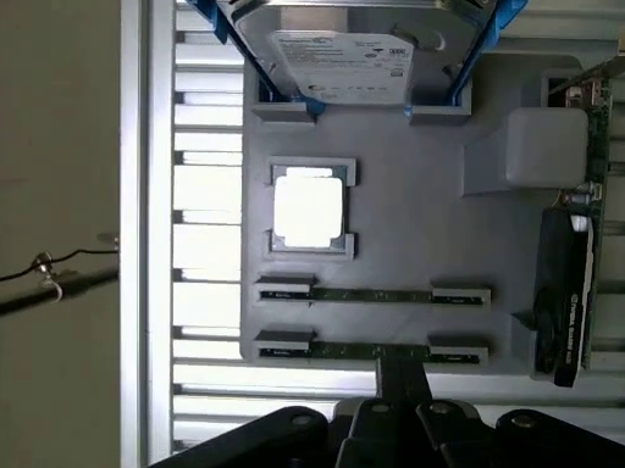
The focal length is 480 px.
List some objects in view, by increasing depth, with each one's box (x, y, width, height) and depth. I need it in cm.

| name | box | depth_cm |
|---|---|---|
| black graphics card | [532, 207, 61, 181] | 24.3 |
| green RAM module | [260, 341, 220, 23] | 30.7 |
| green RAM module | [260, 288, 225, 18] | 30.8 |

